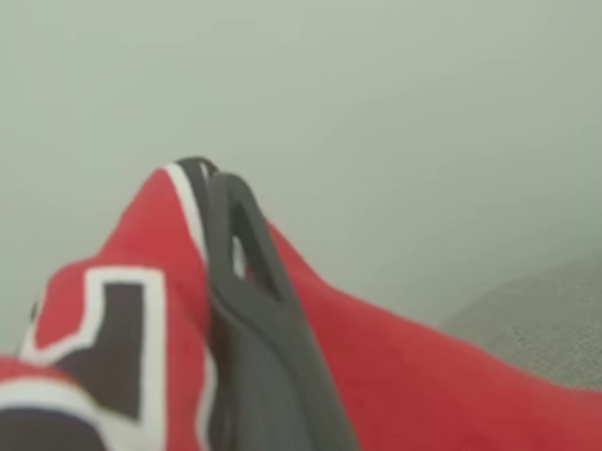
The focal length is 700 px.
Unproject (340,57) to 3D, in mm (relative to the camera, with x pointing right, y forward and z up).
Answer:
(37, 718, 169)

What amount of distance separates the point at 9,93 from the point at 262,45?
10.98 inches

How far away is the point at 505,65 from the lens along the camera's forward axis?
2.396ft

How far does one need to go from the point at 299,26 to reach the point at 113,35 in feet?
0.619

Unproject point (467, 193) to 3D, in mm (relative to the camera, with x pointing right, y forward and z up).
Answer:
(173, 790, 34)

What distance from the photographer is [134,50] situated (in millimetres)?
705

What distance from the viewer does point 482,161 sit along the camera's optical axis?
77.4 centimetres

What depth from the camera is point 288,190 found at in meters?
0.780

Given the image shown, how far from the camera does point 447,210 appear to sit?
2.620 ft

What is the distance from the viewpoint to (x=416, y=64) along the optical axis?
2.382ft

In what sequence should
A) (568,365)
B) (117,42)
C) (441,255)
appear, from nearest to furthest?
(568,365) → (117,42) → (441,255)

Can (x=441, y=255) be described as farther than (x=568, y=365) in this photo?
Yes

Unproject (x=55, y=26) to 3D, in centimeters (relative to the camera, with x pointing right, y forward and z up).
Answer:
(-25.2, 69.0, 20.8)

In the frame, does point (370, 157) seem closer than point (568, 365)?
No

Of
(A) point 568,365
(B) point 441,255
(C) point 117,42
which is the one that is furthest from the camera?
(B) point 441,255

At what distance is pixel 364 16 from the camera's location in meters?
0.701

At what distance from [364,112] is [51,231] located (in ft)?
1.247

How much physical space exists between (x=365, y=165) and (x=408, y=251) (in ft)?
0.381

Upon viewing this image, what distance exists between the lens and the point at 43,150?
2.454ft

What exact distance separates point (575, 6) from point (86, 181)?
0.519m

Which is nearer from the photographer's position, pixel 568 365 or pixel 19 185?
pixel 568 365

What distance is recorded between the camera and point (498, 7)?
70.3 cm

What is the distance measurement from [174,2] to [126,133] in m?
0.149
